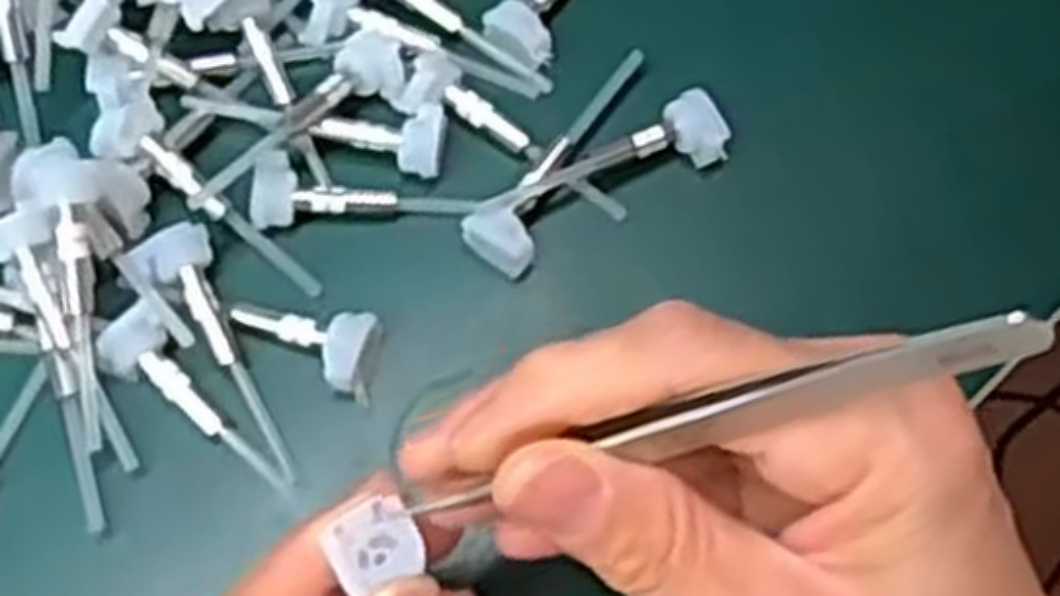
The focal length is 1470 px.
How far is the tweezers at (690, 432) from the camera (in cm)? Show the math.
Edge pixels: (404, 504), (1049, 325)
Actual size across the view ≈ 11.3 cm
Apparent size = sqrt((1049 - 404)^2 + (504 - 325)^2) = 669 px
Distance = focal length * actual size / apparent size = 1470 * 11.3 / 669 = 24.8 cm
